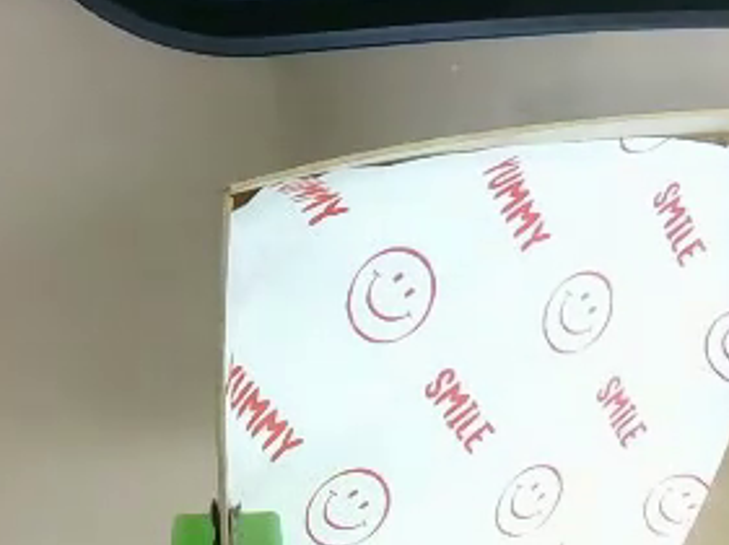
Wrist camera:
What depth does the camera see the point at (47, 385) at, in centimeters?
Around 34.1 cm
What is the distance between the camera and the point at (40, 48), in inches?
Around 12.5 in
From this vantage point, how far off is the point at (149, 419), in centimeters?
Around 35.2 cm
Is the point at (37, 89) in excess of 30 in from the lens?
No
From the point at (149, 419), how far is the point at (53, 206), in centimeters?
Around 8.9 cm
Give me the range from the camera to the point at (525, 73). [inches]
Around 14.2 in
